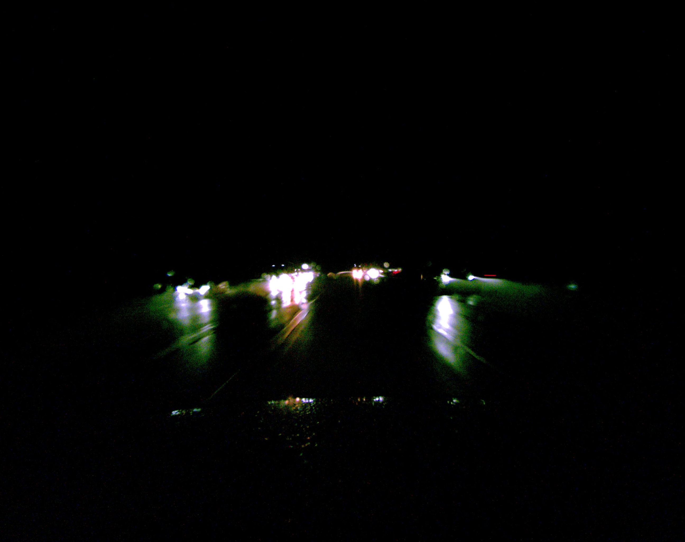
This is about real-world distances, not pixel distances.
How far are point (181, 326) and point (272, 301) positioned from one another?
6.04 metres

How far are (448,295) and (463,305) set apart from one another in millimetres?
4248

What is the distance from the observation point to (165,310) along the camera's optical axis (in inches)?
479

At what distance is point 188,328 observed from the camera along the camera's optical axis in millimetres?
7640

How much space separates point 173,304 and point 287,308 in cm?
895

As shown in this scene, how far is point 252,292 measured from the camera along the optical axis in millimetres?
22273

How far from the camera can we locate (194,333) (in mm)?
6973

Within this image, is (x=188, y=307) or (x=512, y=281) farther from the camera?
(x=512, y=281)

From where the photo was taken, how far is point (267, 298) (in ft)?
50.1

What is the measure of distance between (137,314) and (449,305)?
48.4 feet

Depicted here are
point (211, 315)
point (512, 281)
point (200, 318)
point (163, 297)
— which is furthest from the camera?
point (163, 297)

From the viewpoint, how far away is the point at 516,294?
1432 centimetres

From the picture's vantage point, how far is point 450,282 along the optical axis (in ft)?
59.5

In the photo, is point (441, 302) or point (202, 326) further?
point (441, 302)

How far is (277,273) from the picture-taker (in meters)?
45.8

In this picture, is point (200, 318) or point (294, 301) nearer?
point (200, 318)

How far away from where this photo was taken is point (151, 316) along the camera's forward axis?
33.8 ft

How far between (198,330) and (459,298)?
12.2 m

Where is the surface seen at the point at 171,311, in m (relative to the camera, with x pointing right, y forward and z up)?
(-8.47, 11.84, -1.84)

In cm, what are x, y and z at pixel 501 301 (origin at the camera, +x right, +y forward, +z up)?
(769, 1171, -134)

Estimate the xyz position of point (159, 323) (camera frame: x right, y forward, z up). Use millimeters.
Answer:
(-6606, 8617, -1789)

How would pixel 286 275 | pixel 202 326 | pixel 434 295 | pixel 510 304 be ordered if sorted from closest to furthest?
1. pixel 202 326
2. pixel 510 304
3. pixel 434 295
4. pixel 286 275

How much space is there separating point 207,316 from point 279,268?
38904 mm
